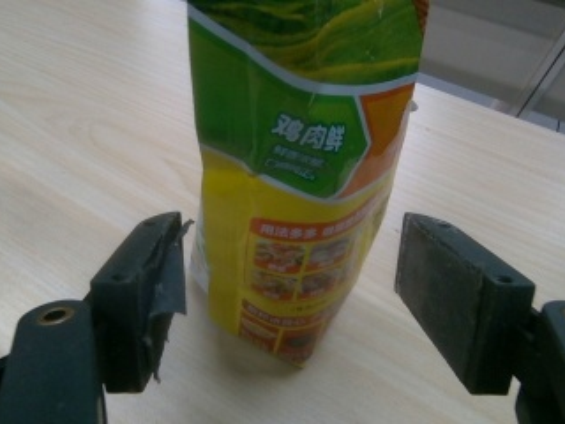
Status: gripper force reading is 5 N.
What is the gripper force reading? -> The gripper force reading is 5 N.
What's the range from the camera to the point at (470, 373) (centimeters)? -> 7.8 cm
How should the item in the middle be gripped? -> Close the fingers gently on both sides and lift it slowly, since its flexible packaging could crumple or tear.
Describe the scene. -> A green and yellow packet with Chinese text and small food pictures stands on a pale wood-grain surface. Two black gripper fingers are open on either side of it. A greyish area is visible in the top right corner.
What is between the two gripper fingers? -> It is a green and yellow food packet with Chinese writing on it.
